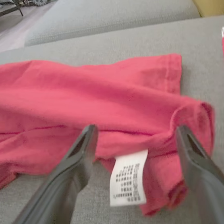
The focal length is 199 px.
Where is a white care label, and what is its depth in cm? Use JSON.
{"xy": [127, 176], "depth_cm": 11.3}
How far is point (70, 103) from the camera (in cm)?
17.2
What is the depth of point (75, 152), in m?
0.088
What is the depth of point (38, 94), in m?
0.200
